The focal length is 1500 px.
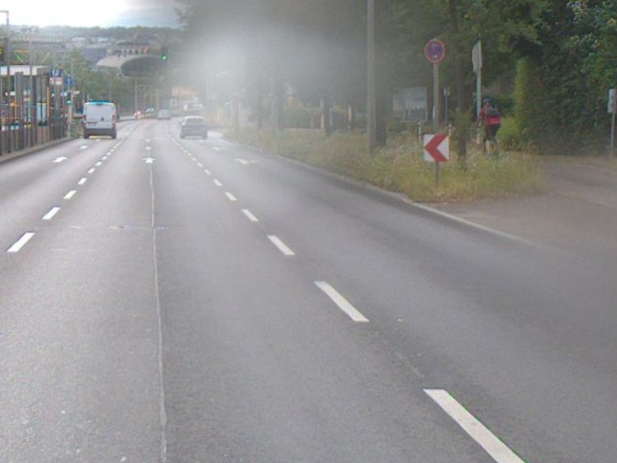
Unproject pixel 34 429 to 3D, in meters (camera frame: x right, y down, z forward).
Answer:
(-1.38, 0.95, 7.57)

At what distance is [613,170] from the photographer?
120 ft

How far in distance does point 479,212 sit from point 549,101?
72.9ft

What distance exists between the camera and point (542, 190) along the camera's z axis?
102ft

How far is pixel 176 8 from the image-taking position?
2864 inches

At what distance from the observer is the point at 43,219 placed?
22.8m

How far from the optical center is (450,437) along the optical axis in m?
7.68

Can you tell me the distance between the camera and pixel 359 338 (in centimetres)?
1094

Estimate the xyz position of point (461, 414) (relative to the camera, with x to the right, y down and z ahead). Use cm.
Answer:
(80, 92, 816)

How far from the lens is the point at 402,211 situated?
25891 millimetres

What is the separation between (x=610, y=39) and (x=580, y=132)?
138 inches

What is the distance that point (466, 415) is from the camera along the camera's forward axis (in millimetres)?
8240

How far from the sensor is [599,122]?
43601 millimetres

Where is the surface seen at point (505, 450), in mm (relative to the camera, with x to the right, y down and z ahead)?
(946, 1001, 7465)
